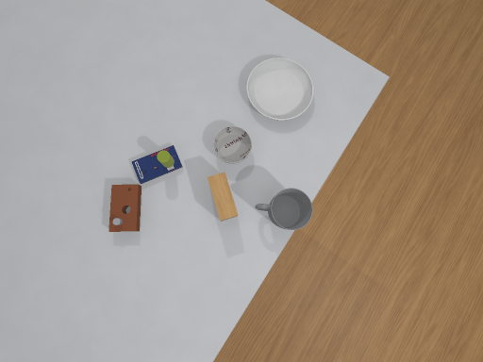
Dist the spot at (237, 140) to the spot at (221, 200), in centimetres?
About 14.9 cm
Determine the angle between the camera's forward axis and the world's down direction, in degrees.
About 10°
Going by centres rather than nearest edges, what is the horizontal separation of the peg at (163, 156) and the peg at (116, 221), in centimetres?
About 15.4 cm
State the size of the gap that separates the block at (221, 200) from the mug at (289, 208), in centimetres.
About 3.7 cm
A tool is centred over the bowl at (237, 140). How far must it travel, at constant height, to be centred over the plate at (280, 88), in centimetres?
About 17.1 cm
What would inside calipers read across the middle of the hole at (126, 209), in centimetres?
About 1.7 cm
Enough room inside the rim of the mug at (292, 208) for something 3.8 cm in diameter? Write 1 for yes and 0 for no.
1
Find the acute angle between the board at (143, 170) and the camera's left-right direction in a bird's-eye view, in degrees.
About 24°
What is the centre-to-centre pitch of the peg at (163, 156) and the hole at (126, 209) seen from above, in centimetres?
About 12.7 cm
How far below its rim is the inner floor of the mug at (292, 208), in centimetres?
About 7.0 cm
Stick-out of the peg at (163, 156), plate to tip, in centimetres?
About 4.4 cm
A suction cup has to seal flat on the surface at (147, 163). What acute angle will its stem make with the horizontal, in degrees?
About 89°
